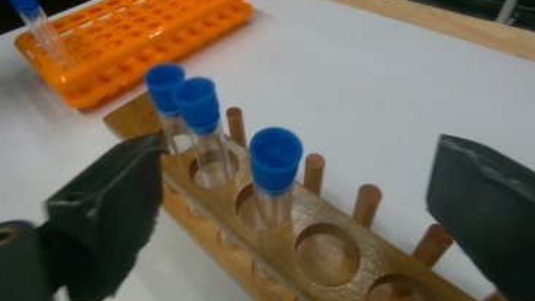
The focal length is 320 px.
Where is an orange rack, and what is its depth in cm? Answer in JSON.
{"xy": [157, 21], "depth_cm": 32.9}
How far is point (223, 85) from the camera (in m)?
0.323
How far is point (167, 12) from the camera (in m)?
0.341
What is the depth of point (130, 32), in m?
0.320
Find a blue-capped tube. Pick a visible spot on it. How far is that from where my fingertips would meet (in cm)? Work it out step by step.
Where the fingertips would meet: at (287, 151), depth ≈ 11.2 cm
Blue-capped tube: at (275, 143), depth ≈ 9.9 cm
Ahead = object depth − fingertip depth = 9.9 − 11.2 = -1.3 cm
Right of the fingertips ≈ -0.5 cm
Down from the fingertips ≈ -0.3 cm
Distance = √(ahead² + right² + down²) = √((-1.3)² + (-0.5)² + (-0.3)²) = 1.4 cm
